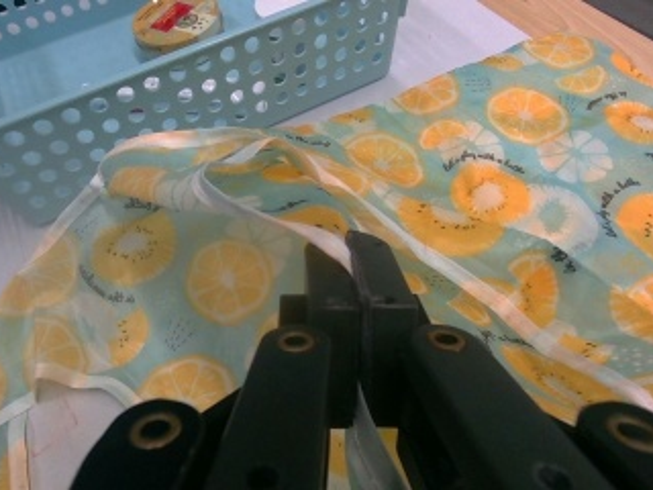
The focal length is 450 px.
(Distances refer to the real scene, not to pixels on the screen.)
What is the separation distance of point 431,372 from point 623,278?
223 mm

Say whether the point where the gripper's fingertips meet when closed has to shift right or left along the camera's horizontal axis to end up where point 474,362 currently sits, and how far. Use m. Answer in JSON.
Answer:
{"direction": "right", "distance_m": 0.019}

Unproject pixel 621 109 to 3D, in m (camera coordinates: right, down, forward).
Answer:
(0.193, -0.089, 0.300)

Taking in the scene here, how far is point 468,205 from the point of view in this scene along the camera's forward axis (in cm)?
26.6

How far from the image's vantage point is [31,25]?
349 mm

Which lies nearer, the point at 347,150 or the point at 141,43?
the point at 347,150

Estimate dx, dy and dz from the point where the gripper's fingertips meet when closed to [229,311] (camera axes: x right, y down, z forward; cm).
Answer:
(-5.5, 2.9, 12.4)

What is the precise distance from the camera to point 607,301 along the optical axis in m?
0.230

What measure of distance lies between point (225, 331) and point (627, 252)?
0.221 metres

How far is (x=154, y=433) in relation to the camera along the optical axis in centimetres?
5.8

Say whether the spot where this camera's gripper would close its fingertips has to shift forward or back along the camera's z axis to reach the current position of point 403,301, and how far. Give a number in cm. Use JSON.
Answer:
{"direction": "back", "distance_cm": 3.1}

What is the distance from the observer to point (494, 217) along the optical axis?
261mm

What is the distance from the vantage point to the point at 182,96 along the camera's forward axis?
25.2 cm

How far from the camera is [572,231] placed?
25.5cm

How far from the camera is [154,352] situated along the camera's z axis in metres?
0.226

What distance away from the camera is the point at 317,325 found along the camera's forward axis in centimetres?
8.1

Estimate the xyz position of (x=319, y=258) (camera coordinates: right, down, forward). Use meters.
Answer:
(-0.002, 0.003, 0.108)

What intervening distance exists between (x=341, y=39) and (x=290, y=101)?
0.050 m

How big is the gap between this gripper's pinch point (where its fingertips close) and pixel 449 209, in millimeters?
168

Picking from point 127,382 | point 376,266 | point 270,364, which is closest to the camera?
point 270,364

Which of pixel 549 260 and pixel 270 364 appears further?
pixel 549 260

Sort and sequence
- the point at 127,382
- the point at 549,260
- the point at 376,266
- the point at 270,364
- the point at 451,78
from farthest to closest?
1. the point at 451,78
2. the point at 549,260
3. the point at 127,382
4. the point at 376,266
5. the point at 270,364

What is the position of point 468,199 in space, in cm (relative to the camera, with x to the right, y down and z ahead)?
(8.4, -2.7, 26.8)

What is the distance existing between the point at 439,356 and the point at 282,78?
0.812 feet

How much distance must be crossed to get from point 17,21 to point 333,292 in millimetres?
406

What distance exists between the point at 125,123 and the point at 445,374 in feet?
0.769

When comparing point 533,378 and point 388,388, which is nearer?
point 388,388
